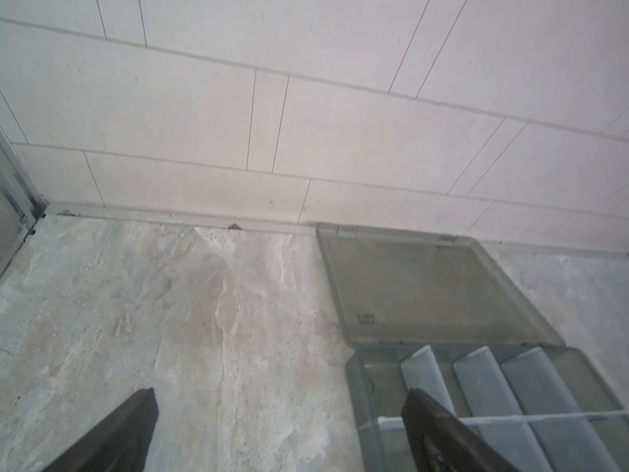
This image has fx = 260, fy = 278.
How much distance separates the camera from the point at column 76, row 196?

About 0.351 meters.

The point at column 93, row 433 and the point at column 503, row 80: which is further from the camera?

The point at column 503, row 80.

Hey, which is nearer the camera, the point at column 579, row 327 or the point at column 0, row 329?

The point at column 0, row 329.

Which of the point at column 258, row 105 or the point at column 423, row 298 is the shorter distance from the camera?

The point at column 258, row 105.

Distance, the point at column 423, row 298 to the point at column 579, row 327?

About 0.262 meters.

